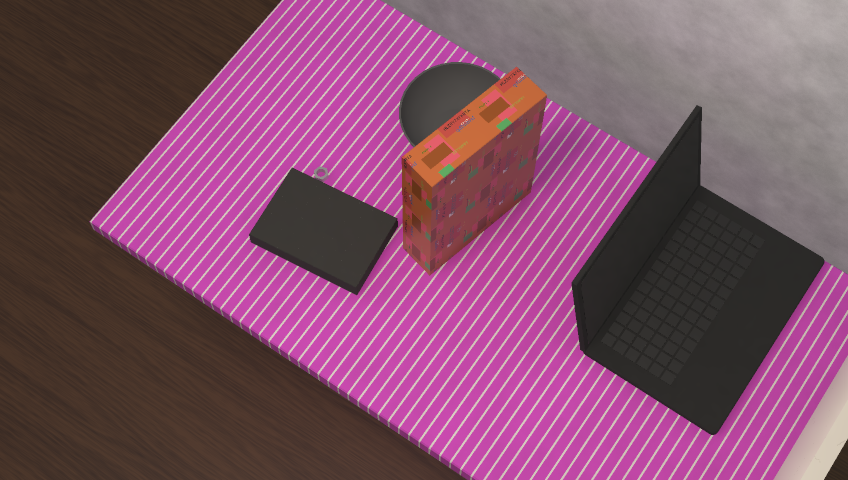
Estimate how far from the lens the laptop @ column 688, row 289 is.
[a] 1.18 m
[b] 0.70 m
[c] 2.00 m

[c]

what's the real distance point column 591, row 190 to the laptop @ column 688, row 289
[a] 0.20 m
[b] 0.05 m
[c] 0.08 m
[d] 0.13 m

[a]

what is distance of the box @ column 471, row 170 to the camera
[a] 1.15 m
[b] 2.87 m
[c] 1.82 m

[c]

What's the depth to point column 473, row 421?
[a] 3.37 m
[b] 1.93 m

[b]

